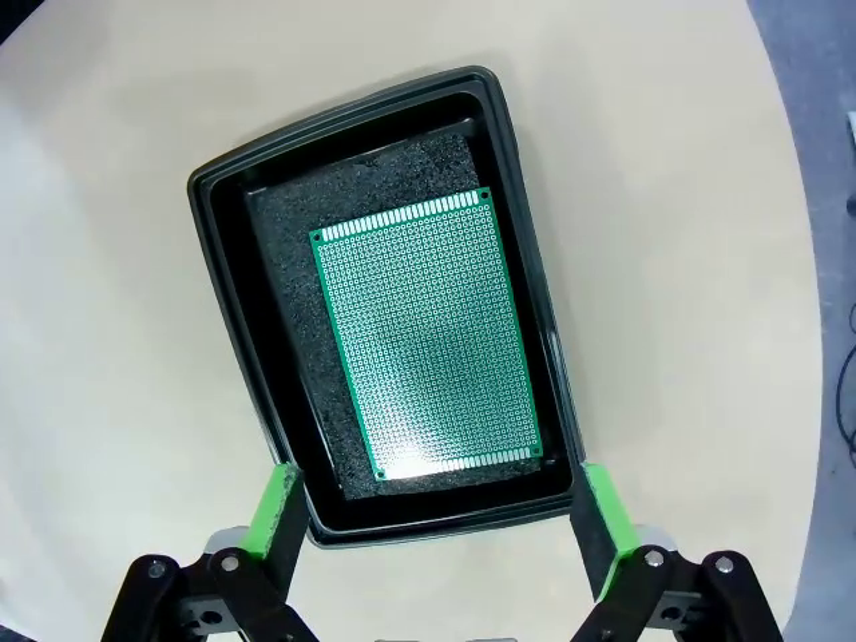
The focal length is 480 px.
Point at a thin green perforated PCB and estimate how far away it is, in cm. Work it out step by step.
Position in the image: (415, 274)
Opposite edges: (399, 209), (455, 468)
Size in pixels = √((455 - 399)² + (468 - 209)²) = 265 px
Actual size ≈ 12.0 cm
Depth = focal length × actual size / size in pixels = 480 × 12.0 / 265 = 21.7 cm
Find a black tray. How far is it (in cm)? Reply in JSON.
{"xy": [462, 100], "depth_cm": 17.0}
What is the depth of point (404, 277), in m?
0.20
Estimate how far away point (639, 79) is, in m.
0.18
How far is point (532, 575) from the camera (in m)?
0.24
